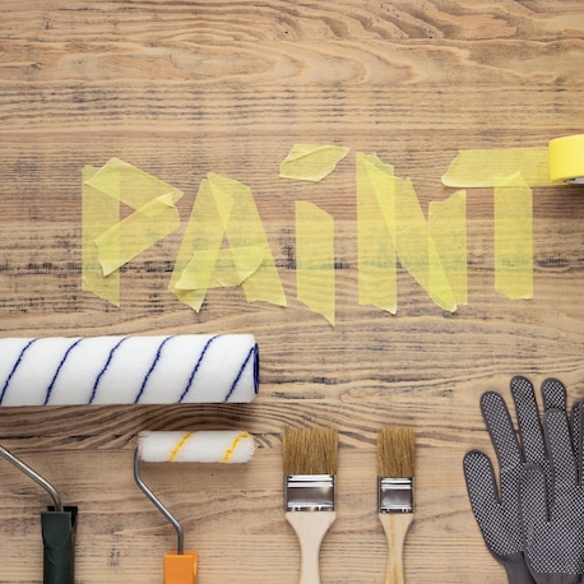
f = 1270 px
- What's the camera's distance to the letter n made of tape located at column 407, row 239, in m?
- Approx. 1.199 m.
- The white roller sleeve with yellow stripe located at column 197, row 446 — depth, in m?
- Approx. 1.172 m.
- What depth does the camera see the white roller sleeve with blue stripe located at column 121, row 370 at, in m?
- Approx. 1.143 m.
